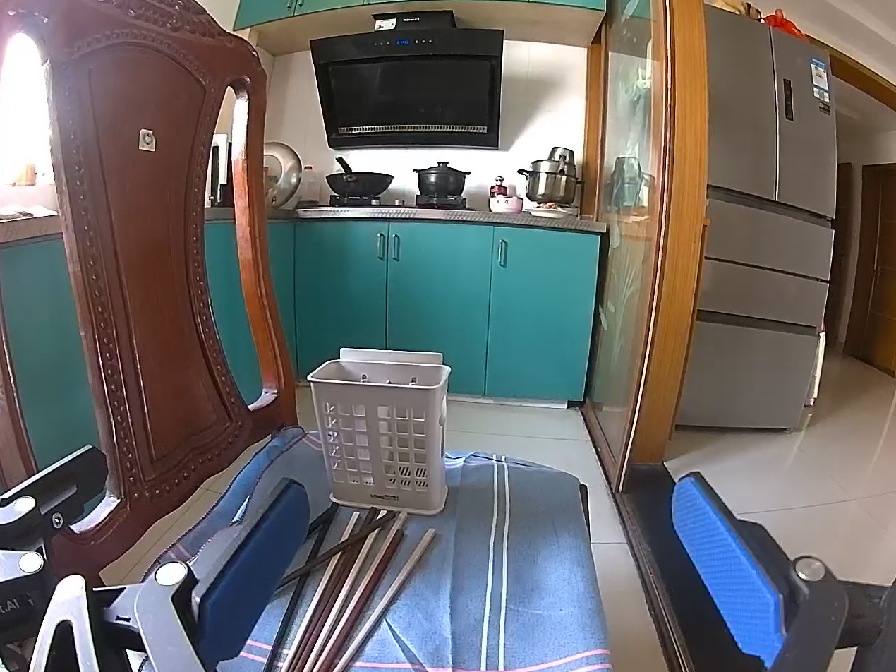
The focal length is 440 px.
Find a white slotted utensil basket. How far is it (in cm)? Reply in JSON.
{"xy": [379, 402], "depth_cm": 41.4}
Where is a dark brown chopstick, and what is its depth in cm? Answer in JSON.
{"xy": [324, 517], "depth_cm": 41.7}
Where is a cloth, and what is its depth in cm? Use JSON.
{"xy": [485, 670], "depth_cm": 25.2}
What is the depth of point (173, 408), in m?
0.321
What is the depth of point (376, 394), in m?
0.411
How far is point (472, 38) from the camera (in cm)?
152.8
